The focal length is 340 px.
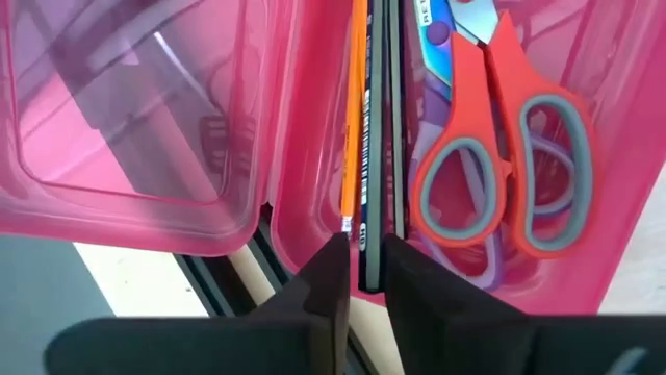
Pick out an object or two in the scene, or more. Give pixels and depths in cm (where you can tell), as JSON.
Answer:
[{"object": "dark pencil", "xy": [396, 125]}, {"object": "scissors", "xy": [500, 156], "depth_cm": 13.9}]

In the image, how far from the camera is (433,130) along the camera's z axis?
0.481 feet

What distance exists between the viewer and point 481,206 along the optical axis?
14.2 centimetres

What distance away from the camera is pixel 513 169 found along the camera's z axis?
13.9 cm

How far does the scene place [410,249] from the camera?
0.301ft

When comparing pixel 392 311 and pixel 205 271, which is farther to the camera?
pixel 205 271

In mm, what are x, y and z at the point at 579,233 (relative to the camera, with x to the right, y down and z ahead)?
(96, 17, 131)

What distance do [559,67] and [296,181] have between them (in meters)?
0.130

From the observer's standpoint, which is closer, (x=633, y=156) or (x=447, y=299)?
(x=447, y=299)

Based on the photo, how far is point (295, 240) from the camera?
170 mm

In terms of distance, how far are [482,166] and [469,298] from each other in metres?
0.088

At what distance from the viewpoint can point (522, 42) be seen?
14.8 cm

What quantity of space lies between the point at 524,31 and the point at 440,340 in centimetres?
14.5

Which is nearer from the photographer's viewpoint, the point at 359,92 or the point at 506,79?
the point at 359,92

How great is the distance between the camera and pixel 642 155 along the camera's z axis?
0.455 ft

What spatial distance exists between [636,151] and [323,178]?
13.9 centimetres

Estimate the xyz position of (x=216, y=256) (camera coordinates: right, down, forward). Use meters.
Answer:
(-0.073, 0.041, 0.209)

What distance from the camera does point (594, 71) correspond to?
0.463 ft
